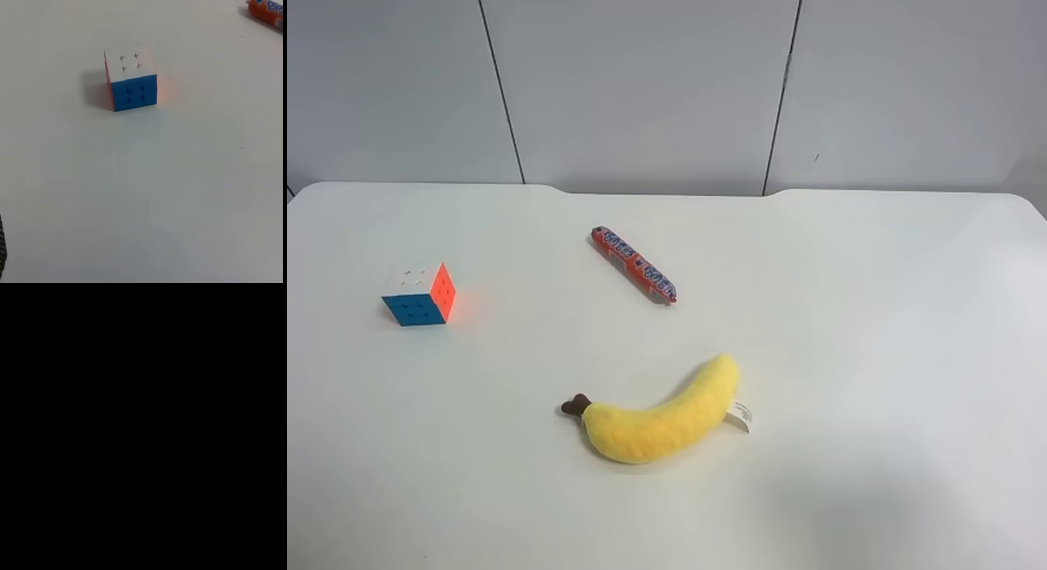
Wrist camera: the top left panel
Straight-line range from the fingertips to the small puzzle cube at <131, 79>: 30.8 cm.
